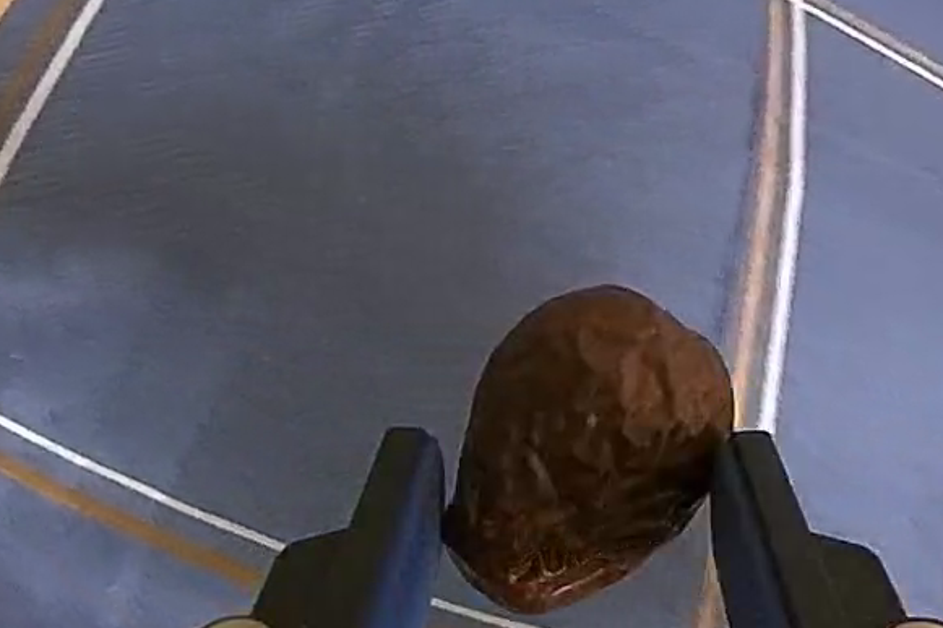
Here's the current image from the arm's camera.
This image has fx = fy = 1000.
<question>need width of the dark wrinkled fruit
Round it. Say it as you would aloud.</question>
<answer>Three centimetres.</answer>
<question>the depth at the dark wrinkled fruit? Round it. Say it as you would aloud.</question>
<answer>Eleven centimetres.</answer>
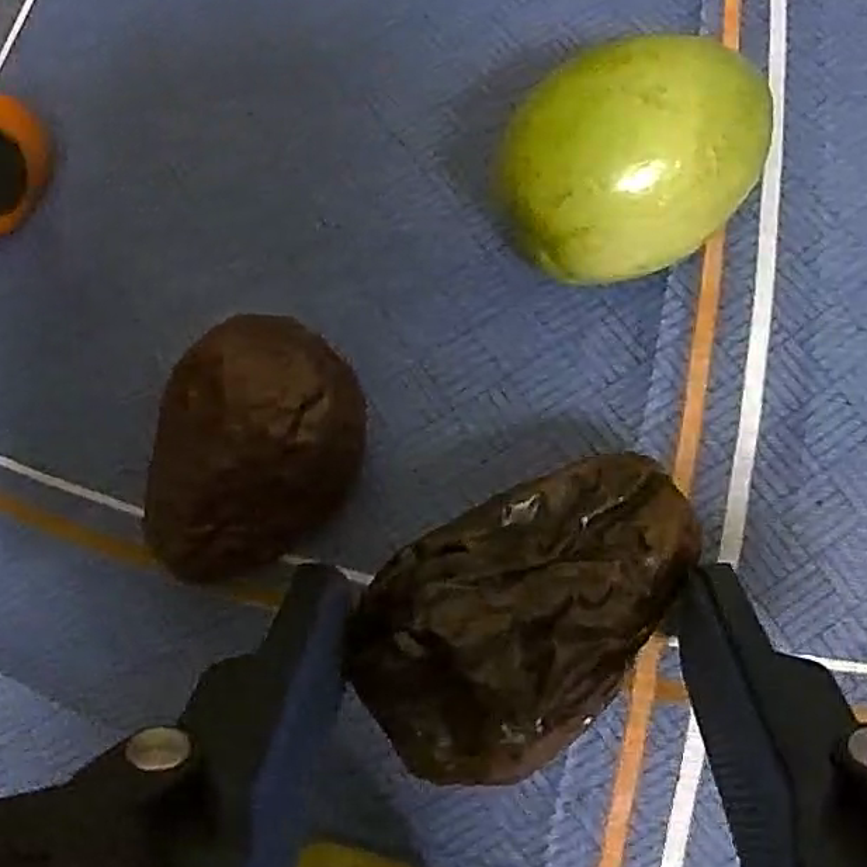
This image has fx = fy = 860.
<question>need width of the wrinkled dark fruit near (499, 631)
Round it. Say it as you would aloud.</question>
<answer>Three centimetres.</answer>
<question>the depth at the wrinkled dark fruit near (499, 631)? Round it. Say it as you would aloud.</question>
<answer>Eleven centimetres.</answer>
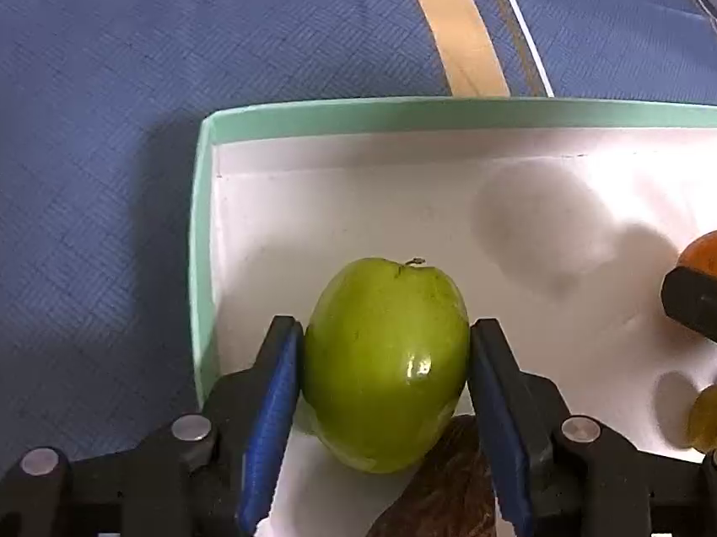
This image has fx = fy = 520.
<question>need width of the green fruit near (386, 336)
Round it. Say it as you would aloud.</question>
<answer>Four centimetres.</answer>
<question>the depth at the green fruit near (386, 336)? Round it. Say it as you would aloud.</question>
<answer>Ten centimetres.</answer>
